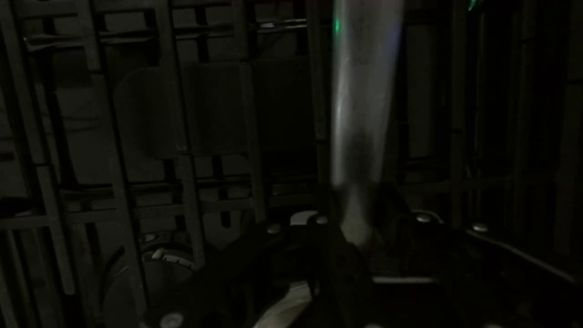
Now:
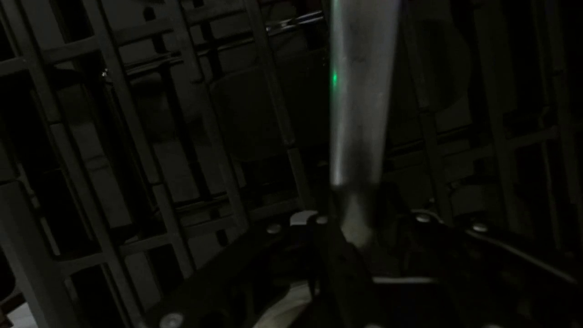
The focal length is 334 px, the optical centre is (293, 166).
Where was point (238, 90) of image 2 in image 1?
[150, 86]
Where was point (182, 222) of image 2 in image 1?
[68, 206]
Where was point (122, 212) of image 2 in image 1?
[18, 185]
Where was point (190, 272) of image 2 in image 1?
[64, 258]
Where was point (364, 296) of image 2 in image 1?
on the gripper
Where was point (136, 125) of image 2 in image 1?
[27, 102]
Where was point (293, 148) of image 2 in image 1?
[185, 155]
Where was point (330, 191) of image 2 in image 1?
on the gripper
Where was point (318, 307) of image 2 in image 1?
on the gripper
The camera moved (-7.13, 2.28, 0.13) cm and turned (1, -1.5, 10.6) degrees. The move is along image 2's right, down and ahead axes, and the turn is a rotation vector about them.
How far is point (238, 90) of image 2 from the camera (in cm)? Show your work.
In image 1: (150, 86)
Lens distortion: small
Corrected for the turn = (150, 86) rotated by (-1, 1.5, -10.6) degrees = (149, 119)
Disparity in x = 149 − 238 = -89 px
Pixels from centre = 149 − 293 = -144 px
Depth = (focal length × move right − pixels from centre × move ahead) ÷ disparity = (334 × (-7.13) − (-144) × 0.13) ÷ (-89) = (-2381.42 − (-18.72)) ÷ (-89) = -2362.7 ÷ (-89) = 26.5 cm
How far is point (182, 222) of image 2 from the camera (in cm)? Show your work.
In image 1: (68, 206)
Lens distortion: small
Corrected for the turn = (68, 206) rotated by (-1, 1.5, -10.6) degrees = (91, 251)
Disparity in x = 91 − 182 = -91 px
Pixels from centre = 91 − 293 = -202 px
Depth = (focal length × move right − pixels from centre × move ahead) ÷ disparity = (334 × (-7.13) − (-202) × 0.13) ÷ (-91) = (-2381.42 − (-26.26)) ÷ (-91) = -2355.16 ÷ (-91) = 25.9 cm
